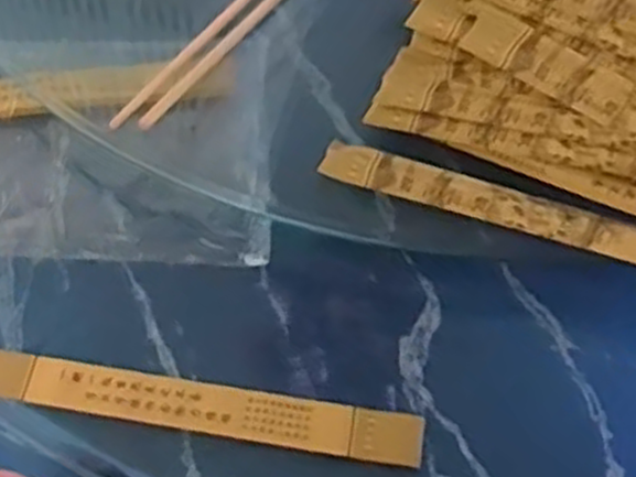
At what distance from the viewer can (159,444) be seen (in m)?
0.464

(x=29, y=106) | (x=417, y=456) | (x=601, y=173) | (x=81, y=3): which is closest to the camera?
(x=417, y=456)

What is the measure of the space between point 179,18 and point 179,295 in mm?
241

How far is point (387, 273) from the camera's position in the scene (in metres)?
0.527

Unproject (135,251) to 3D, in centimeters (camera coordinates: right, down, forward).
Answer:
(-11.5, 0.8, 52.7)

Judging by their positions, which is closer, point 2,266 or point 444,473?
point 444,473

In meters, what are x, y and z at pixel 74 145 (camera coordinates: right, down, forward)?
(-0.166, -0.063, 0.572)

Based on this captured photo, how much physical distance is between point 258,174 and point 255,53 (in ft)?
0.331

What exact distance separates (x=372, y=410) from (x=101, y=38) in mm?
351

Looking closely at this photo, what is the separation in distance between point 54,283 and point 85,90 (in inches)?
5.66

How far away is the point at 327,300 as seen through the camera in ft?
1.694

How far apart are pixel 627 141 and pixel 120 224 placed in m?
0.297

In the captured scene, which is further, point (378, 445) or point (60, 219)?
point (60, 219)

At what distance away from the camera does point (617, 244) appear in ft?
1.621

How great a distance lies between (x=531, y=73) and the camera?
0.522 metres

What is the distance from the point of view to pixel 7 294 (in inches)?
20.03

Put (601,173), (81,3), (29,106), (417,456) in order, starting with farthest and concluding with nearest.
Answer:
(81,3), (29,106), (601,173), (417,456)

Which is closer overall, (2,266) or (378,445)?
(378,445)

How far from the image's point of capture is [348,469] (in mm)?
456

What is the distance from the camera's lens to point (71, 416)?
471mm

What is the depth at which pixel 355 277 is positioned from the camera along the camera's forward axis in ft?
1.723

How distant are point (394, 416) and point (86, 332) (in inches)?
7.39

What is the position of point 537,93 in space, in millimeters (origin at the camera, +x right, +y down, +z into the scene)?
(124, -82, 529)
